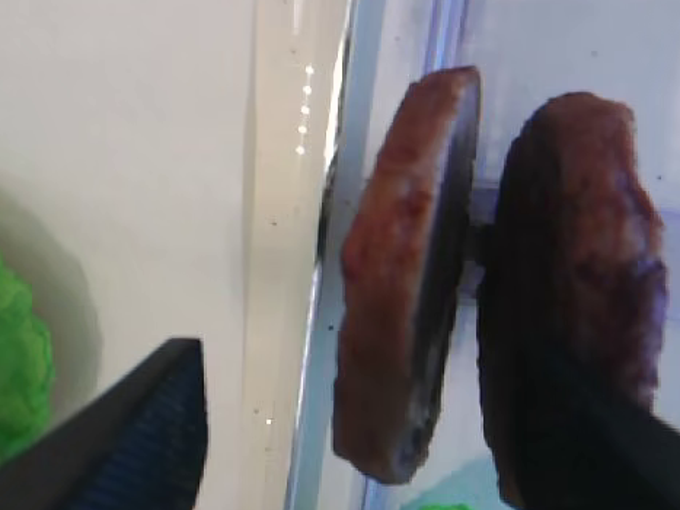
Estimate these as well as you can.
- EE vertical move in image to aim at the lighter patty @ [396, 321]: Up.
- Up or down in image to aim the jaws at the darker patty @ [577, 274]: Up.
- L/R offset from the jaws to the darker patty @ [577, 274]: 1.4 inches right.
